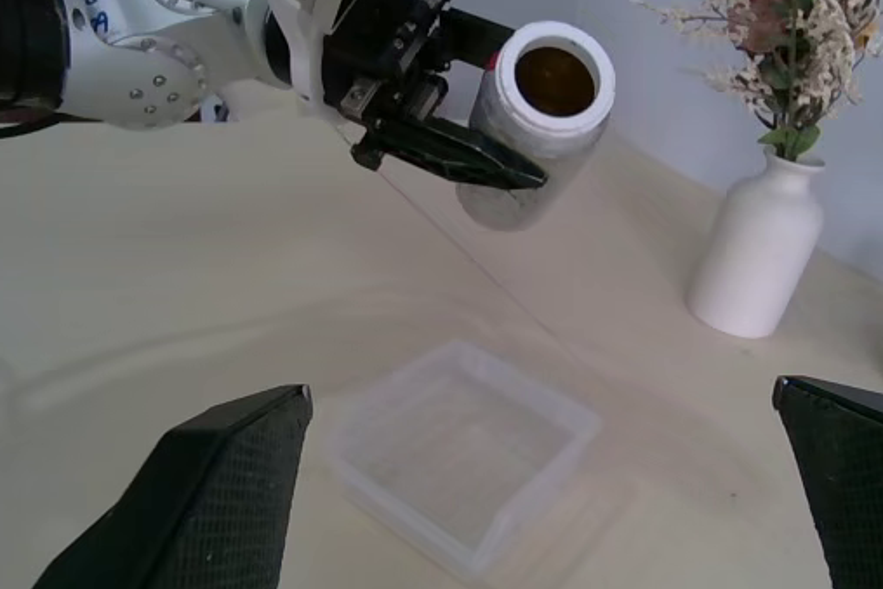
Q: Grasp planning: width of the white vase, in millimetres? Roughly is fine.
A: 76 mm
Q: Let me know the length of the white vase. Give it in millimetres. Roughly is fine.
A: 140 mm
